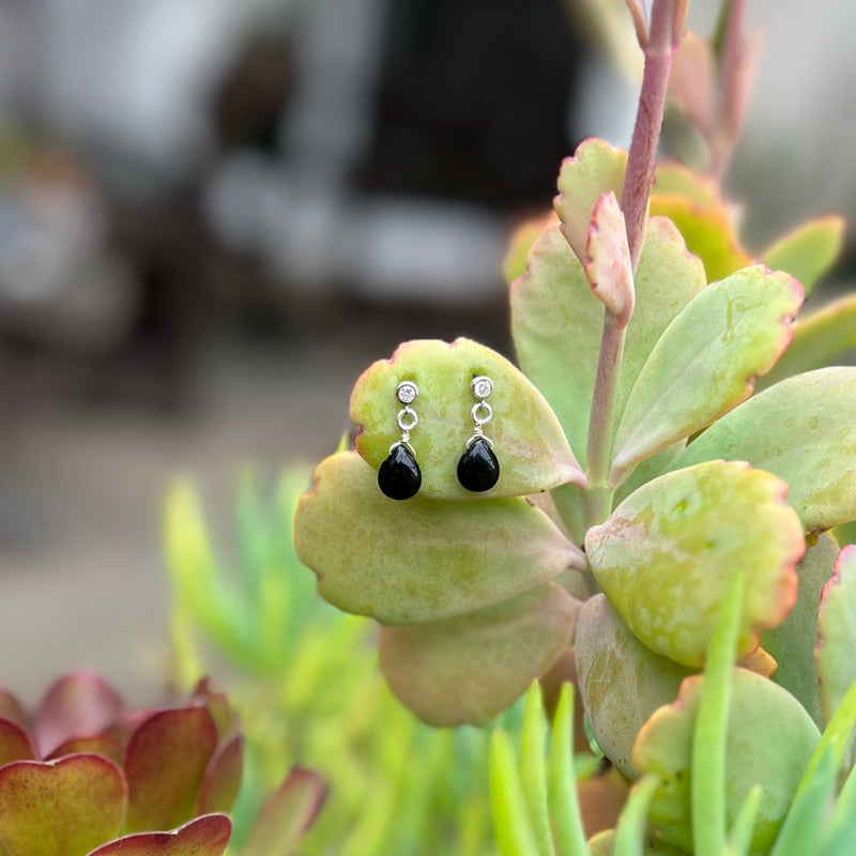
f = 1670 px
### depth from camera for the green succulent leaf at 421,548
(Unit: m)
Around 0.328 meters

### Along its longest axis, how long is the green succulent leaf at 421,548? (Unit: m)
Around 0.056 meters

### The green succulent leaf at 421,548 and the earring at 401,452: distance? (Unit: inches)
Around 1.3 inches

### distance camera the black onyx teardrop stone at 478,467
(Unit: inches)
Around 12.0 inches

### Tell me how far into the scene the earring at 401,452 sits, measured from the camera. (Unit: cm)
Around 30.3 centimeters

